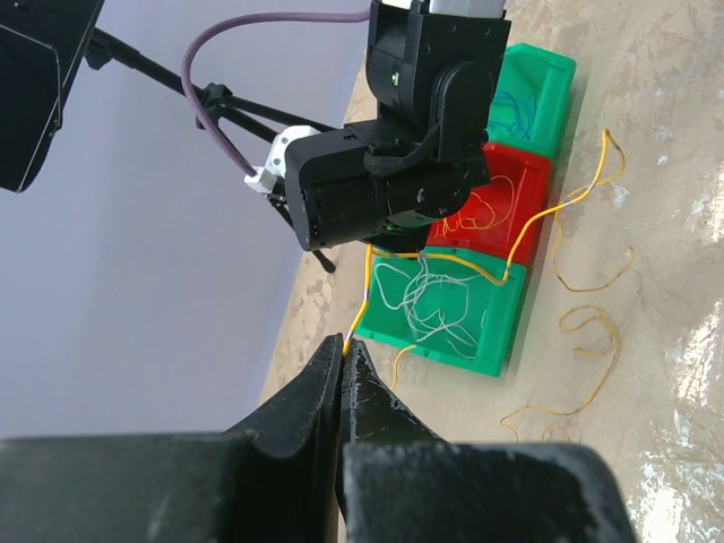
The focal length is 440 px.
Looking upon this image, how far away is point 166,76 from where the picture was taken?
1.711 feet

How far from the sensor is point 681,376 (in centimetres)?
35.8

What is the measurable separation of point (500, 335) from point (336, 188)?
0.881 feet

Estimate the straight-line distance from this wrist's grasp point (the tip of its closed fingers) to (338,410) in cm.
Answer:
5.8

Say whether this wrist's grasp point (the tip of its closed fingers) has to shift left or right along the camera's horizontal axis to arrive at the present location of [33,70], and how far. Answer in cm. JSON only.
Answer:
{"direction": "left", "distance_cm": 29.7}

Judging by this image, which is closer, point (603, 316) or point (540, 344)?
point (603, 316)

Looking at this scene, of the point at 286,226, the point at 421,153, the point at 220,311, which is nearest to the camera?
the point at 421,153

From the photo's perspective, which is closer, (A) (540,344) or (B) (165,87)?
(A) (540,344)

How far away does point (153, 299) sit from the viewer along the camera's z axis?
2.410ft

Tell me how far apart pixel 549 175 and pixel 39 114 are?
19.91 inches

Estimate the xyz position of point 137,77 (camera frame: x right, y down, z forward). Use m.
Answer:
(-0.368, -0.313, 0.692)

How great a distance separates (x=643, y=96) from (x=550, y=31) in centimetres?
17.9

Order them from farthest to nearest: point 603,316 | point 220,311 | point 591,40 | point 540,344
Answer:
point 220,311 → point 591,40 → point 540,344 → point 603,316

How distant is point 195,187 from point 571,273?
61.4 cm

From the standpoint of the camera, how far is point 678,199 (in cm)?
39.7

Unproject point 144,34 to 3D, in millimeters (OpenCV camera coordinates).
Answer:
(-358, -383, 693)

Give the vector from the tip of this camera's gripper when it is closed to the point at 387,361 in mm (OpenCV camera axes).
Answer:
(33, 94, 458)

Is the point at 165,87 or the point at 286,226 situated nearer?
the point at 165,87

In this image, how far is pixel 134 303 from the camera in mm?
717

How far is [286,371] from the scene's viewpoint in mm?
776

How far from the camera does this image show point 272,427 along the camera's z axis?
0.257ft

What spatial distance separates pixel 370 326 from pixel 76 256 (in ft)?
1.54

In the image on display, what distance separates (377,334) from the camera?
521 millimetres

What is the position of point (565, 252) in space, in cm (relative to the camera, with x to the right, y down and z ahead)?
(20.6, -2.3, 46.2)

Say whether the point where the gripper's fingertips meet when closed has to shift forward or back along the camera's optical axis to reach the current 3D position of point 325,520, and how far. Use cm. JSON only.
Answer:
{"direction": "back", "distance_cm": 9.1}

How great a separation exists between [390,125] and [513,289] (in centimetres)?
24.7

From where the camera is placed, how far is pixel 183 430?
77.8cm
